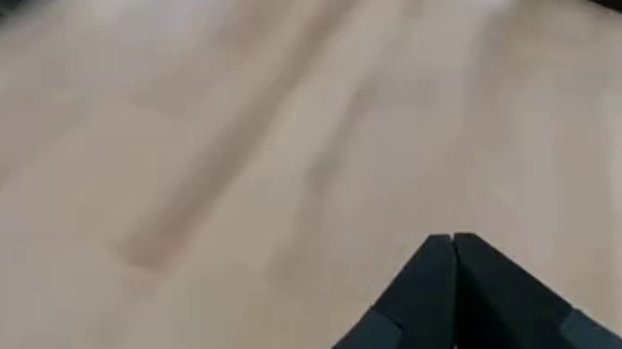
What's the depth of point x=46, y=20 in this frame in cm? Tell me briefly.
Roughly 37.9 centimeters from the viewpoint.
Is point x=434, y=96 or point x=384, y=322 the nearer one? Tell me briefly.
Point x=384, y=322, it seems.
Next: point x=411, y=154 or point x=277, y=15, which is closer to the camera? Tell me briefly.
Point x=411, y=154 is closer to the camera.
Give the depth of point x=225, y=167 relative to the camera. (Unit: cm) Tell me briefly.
32.4 centimeters, roughly.
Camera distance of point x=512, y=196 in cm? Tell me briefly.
About 35.9 centimeters from the camera.
